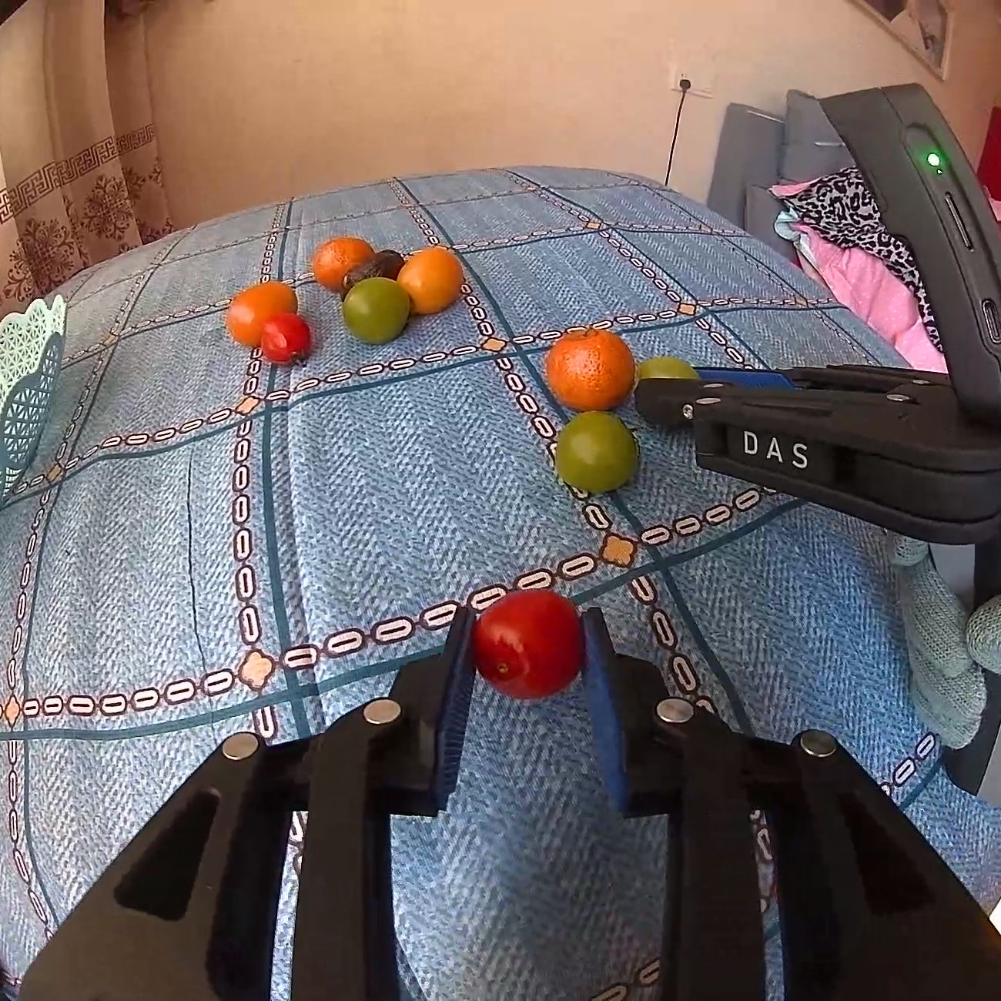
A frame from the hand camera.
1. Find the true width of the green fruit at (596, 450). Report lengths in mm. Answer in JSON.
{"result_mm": 30}
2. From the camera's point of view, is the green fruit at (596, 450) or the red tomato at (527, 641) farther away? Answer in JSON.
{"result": "green fruit"}
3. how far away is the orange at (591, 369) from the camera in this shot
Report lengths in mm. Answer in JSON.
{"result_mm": 188}
